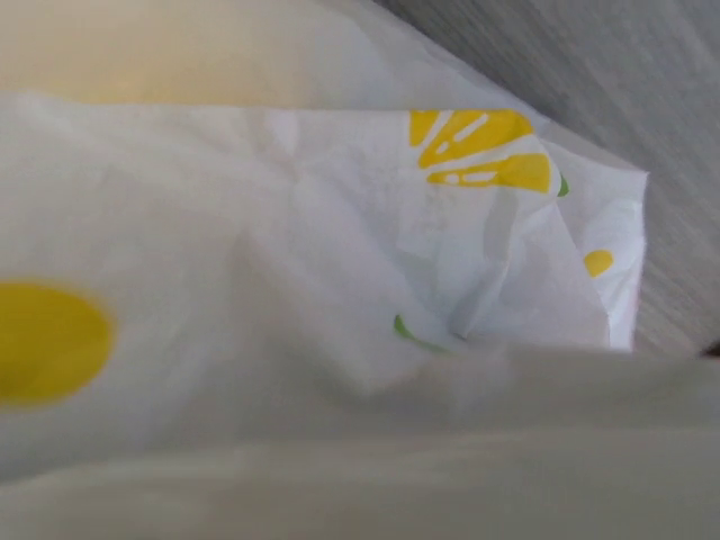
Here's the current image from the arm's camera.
How far does the surface at (48,316) lie from the point of view of this shot, in inches?
Answer:
5.0 inches
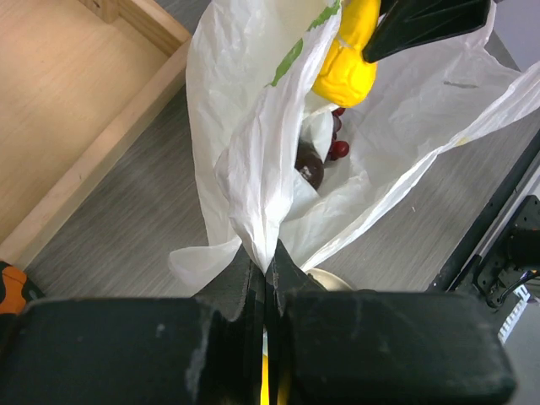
How far does the surface at (470,227) lie from the point of view of this shot, in inches?
Answer:
20.1 inches
